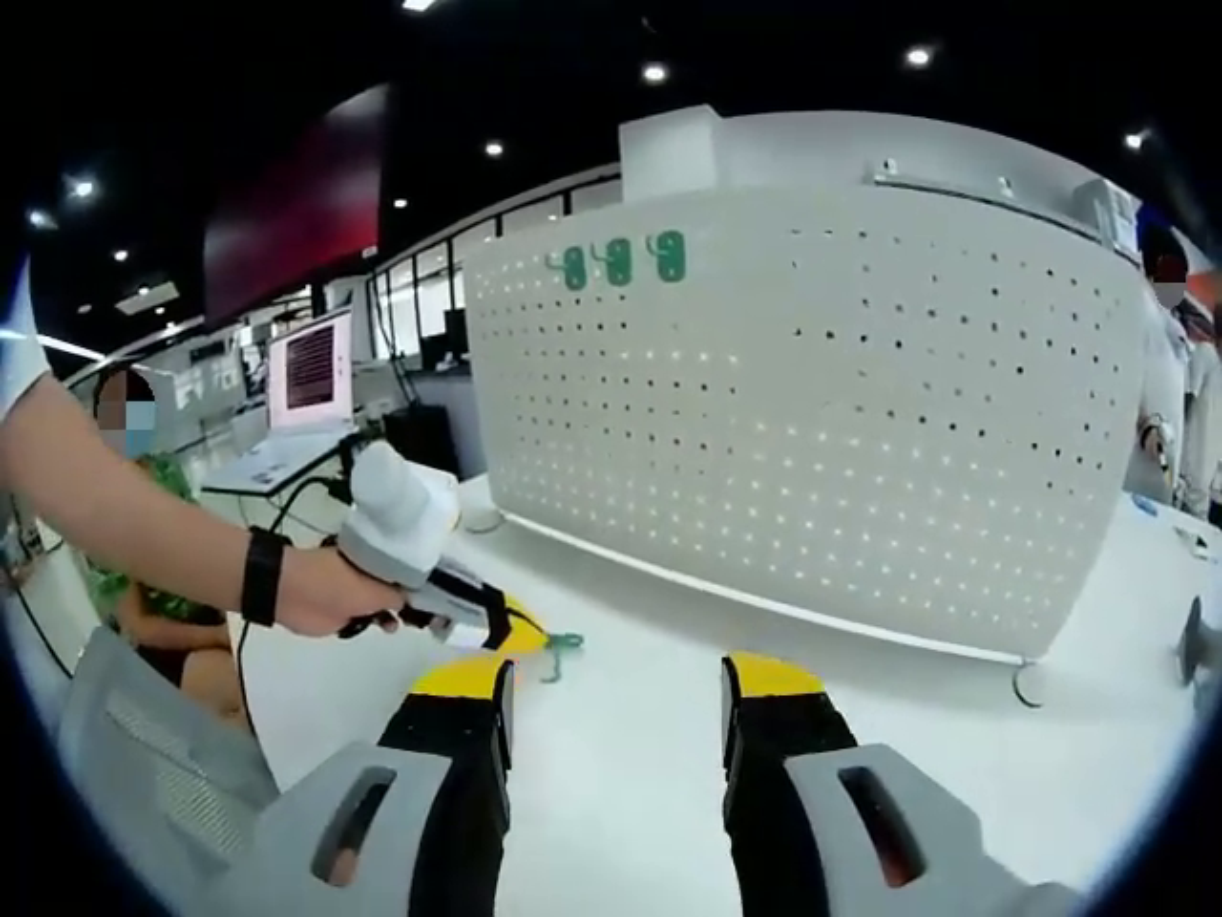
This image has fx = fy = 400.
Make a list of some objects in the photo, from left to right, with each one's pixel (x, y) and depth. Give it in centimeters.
- laptop: [310, 371]; 64.5 cm
- black monitor: [434, 348]; 258.0 cm
- black monitor: [455, 319]; 261.3 cm
- green plastic hook: [566, 642]; 32.5 cm
- green plastic hook: [571, 262]; 35.1 cm
- green plastic hook: [617, 260]; 32.4 cm
- green plastic hook: [669, 249]; 29.4 cm
- white pegboard: [898, 411]; 23.8 cm

